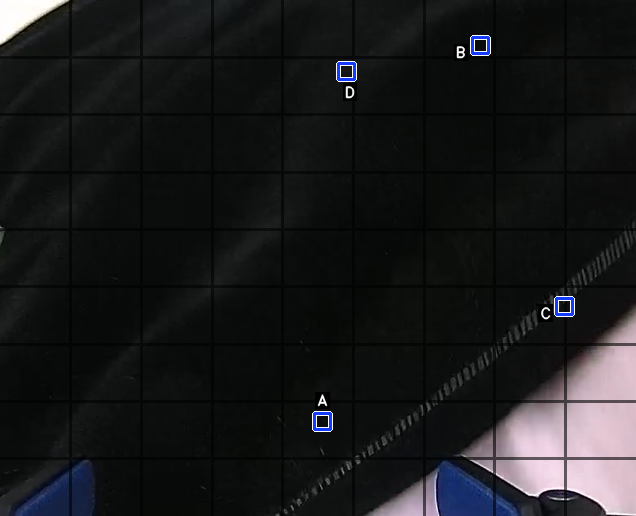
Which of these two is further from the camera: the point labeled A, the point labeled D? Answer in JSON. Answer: {"estimate": "point labeled D"}
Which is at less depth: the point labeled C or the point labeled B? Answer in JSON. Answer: {"estimate": "point labeled C"}
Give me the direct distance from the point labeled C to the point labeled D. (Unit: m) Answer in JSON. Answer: {"estimate_m": 0.136}
